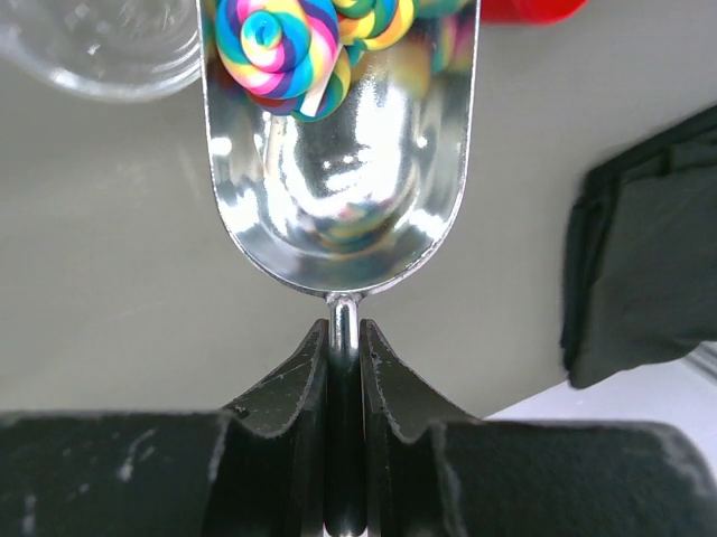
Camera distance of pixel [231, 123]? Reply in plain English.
Pixel [231, 123] sits 116 millimeters from the camera.
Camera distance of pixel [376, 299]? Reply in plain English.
Pixel [376, 299] sits 353 millimeters from the camera.
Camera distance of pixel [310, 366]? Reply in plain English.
Pixel [310, 366] sits 100 millimeters from the camera.
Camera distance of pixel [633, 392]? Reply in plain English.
Pixel [633, 392] sits 527 millimeters from the camera.
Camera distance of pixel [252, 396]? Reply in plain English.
Pixel [252, 396] sits 83 millimeters from the camera.
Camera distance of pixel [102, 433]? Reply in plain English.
Pixel [102, 433] sits 34 millimeters from the camera.
